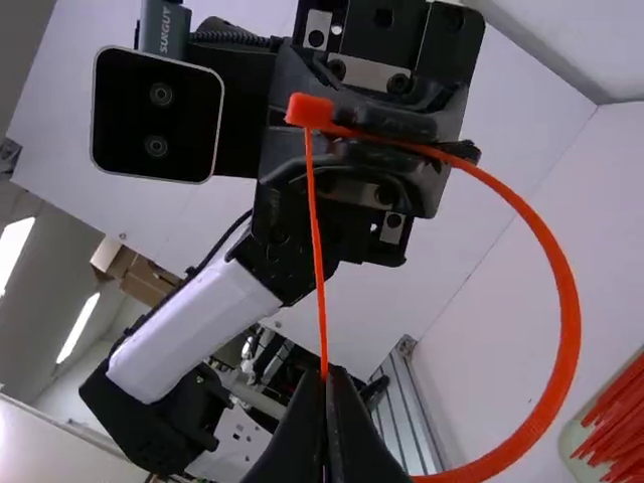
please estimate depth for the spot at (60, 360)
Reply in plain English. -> Somewhere near 4269 millimeters.
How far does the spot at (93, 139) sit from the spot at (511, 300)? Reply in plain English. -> Roughly 710 millimeters.
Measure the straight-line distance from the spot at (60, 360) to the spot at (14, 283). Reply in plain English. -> About 1669 millimeters, straight-line.
